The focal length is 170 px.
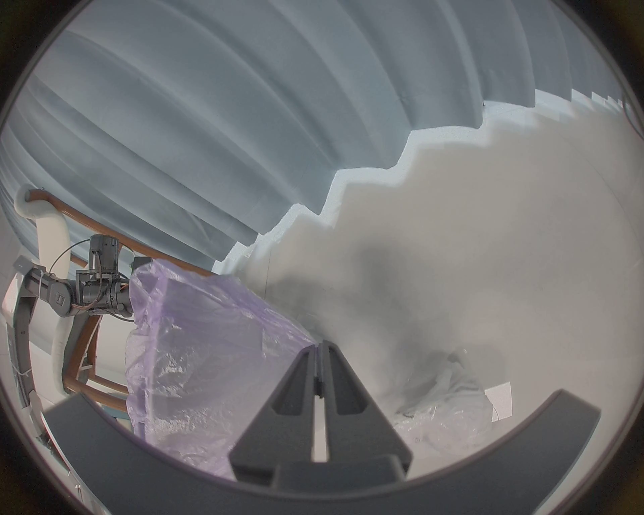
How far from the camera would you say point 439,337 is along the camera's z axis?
0.589ft

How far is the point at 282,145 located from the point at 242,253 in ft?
1.44

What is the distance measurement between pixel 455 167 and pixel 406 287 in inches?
9.79

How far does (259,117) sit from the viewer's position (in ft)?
0.81

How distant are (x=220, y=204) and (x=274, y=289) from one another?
0.840ft

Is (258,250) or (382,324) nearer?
(382,324)

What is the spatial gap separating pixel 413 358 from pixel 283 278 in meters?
0.32

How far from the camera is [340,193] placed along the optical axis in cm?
41.8

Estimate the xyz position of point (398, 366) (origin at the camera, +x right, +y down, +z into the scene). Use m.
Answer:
(0.102, 0.142, 0.194)

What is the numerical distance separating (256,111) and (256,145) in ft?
0.24

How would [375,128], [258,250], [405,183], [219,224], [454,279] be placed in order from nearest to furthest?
[454,279]
[375,128]
[405,183]
[219,224]
[258,250]

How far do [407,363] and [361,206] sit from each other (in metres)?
0.30

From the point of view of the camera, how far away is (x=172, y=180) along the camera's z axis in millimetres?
309

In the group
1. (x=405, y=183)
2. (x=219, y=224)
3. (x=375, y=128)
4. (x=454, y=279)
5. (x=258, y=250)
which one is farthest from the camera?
(x=258, y=250)

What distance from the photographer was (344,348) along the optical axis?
9.94 inches

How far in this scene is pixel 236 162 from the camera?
1.158 feet

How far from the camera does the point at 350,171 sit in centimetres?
40.4

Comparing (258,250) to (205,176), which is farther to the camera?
(258,250)

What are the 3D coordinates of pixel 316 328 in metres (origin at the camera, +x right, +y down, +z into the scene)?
(-0.008, 0.125, 0.297)

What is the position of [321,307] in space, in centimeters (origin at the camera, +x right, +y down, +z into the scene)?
(0.1, 9.0, 31.1)

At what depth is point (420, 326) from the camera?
201 mm

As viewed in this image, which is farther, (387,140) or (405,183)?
(405,183)

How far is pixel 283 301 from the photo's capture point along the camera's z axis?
1.247 ft
